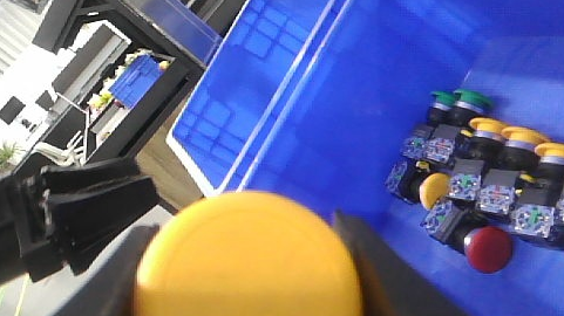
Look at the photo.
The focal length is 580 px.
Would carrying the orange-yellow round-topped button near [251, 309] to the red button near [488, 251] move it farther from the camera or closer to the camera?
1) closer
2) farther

2

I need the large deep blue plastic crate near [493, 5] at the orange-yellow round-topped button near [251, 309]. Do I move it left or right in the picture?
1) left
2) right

1

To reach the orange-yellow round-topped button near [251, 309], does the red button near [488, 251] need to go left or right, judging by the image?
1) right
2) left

2

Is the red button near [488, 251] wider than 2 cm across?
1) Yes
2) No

1

